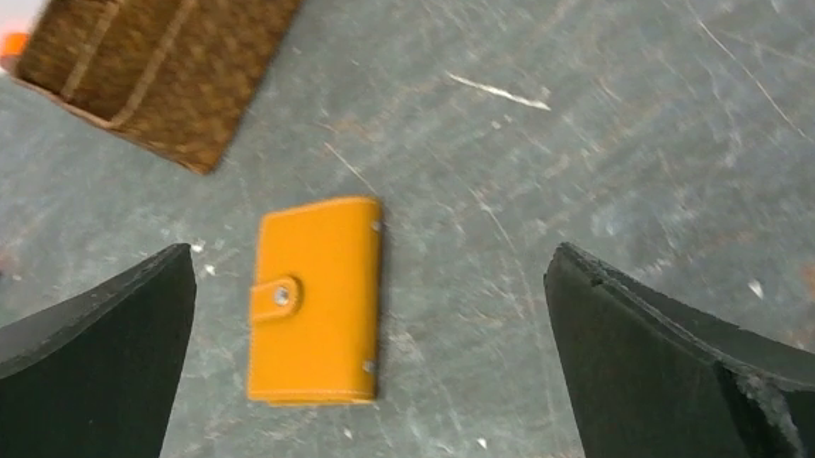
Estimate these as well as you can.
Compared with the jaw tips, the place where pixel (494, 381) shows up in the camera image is lower.
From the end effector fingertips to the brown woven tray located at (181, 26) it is 30.0 cm.
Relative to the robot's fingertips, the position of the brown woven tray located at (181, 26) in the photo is higher.
